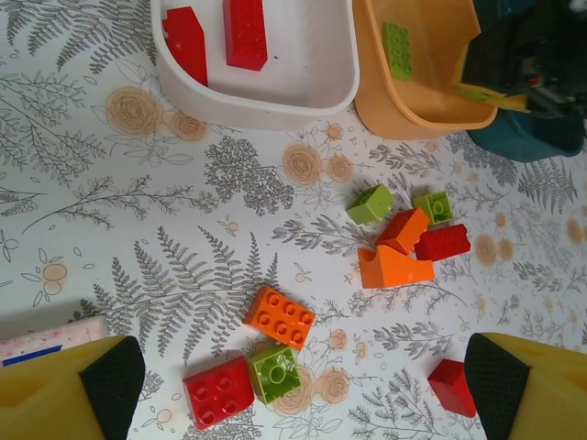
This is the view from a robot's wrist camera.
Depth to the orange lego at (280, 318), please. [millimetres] approx. 275mm
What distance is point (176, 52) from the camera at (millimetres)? approx. 264mm
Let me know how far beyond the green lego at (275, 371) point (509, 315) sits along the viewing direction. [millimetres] approx. 161mm
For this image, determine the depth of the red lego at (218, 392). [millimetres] approx. 246mm
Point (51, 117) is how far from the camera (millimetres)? approx. 247mm
